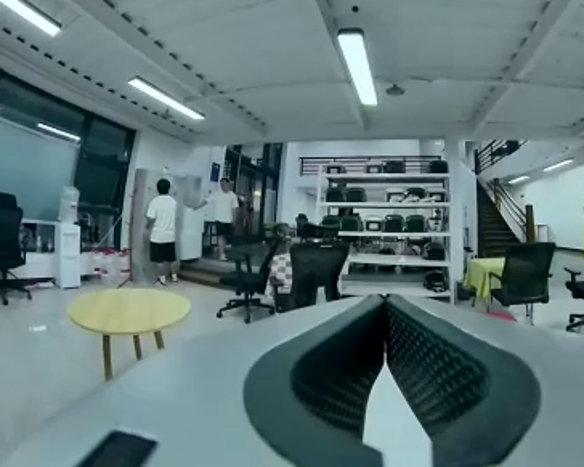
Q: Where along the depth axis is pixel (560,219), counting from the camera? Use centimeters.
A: It's 325.2 cm away.
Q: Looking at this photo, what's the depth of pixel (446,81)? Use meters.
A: It's about 1.782 m away.
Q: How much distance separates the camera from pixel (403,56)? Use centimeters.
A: I'd say 185.5 cm.
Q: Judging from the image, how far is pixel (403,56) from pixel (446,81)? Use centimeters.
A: Somewhere around 53.7 cm.
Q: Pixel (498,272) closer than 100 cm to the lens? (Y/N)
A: N.
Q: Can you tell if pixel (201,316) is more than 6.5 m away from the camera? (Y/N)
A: N.
